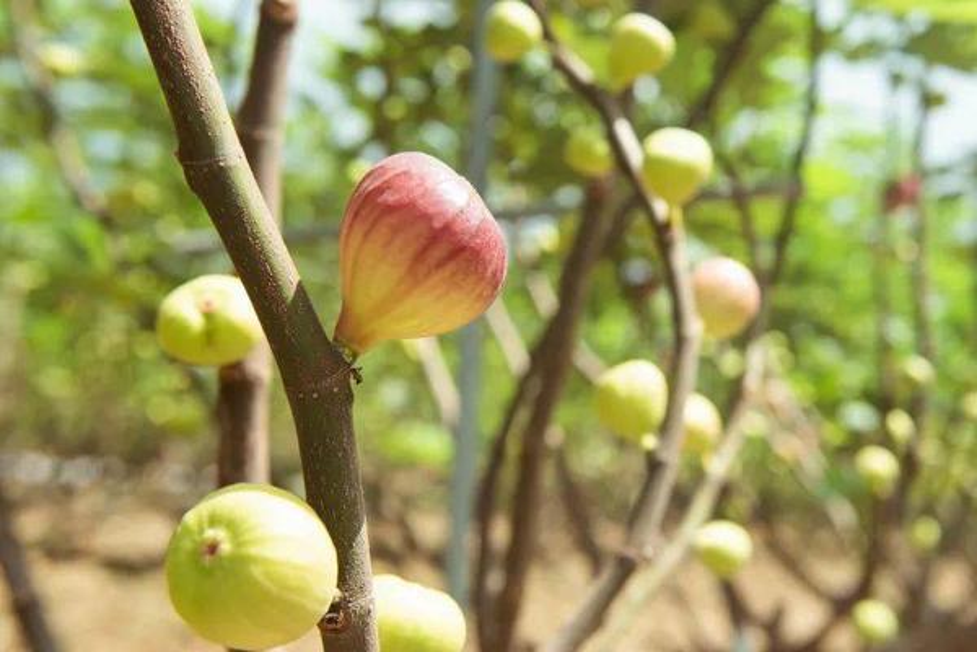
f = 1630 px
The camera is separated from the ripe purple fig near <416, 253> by 463 mm.
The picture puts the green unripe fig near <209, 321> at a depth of 538 mm.
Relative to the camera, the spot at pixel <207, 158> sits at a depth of 426 mm.
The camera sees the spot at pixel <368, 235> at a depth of 464 mm.
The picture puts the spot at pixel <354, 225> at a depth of 465 mm.
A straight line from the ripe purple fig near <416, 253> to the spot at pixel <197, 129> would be 72 mm long.
